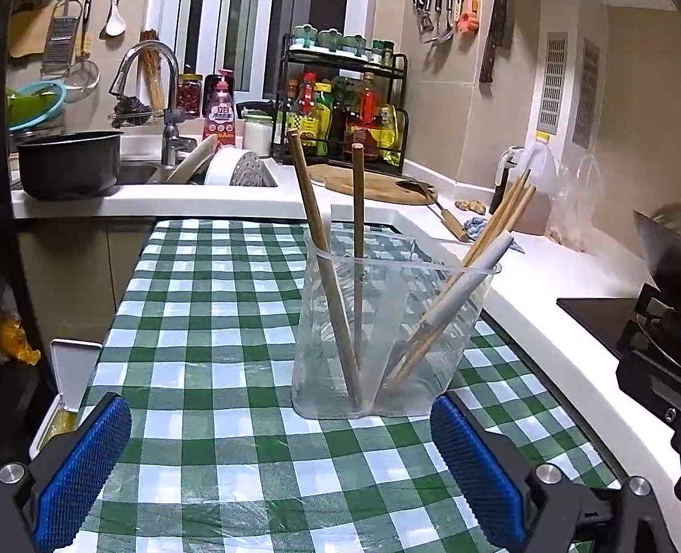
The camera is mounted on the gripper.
Is it the case that the point at (491, 326) lies farther from the camera than the point at (251, 103)?
Answer:
no
Compare the point at (424, 147) with the point at (184, 318): which one is closer to the camera?
Answer:
the point at (184, 318)
Distance of the point at (382, 34) from the lens? Say it as you would aloud.
Answer:
forty-five inches
Kindly provide the distance between the point at (382, 34) and the point at (189, 3). Say it as you would aloud.
Answer:
twenty-seven inches
If you measured straight from the point at (424, 147) to the point at (379, 37) with a ruler, what would you get? Say it as you would aloud.
Answer:
nineteen inches
Work out how far the point at (189, 3) is from the camera's viewpoint. Say it as you would aloud.
Answer:
thirty-nine inches
